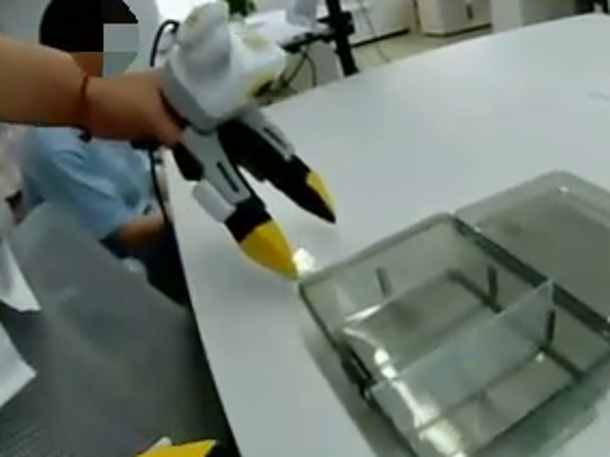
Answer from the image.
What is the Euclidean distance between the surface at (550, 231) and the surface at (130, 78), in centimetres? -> Somewhere around 32.9 cm.
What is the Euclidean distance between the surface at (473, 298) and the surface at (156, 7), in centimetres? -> Somewhere around 500.0 cm.
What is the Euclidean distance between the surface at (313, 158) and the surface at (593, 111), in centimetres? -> Somewhere around 36.1 cm.
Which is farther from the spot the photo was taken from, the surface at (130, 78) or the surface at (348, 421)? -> the surface at (130, 78)
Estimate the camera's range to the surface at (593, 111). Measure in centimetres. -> 47.2 cm or so.
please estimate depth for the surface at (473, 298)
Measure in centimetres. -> Roughly 28.6 cm.
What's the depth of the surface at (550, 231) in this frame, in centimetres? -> That's 27.9 cm.
